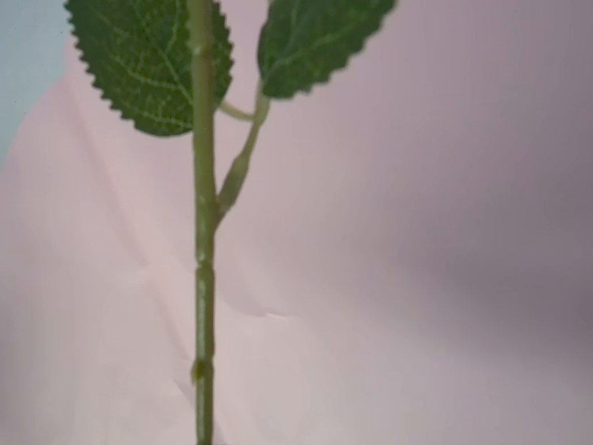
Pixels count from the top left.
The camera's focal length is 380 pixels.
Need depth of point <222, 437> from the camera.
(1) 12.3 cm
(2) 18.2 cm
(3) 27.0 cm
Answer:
(2)
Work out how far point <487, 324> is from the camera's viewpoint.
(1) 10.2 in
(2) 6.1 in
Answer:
(2)
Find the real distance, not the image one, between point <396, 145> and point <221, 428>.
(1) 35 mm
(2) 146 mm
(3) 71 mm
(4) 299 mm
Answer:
(2)
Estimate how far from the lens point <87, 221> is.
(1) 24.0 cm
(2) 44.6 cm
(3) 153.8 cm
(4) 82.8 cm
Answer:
(1)
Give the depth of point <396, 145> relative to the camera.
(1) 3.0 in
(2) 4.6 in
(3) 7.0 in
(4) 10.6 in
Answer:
(3)
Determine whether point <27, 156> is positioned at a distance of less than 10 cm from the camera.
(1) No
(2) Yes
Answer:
(1)
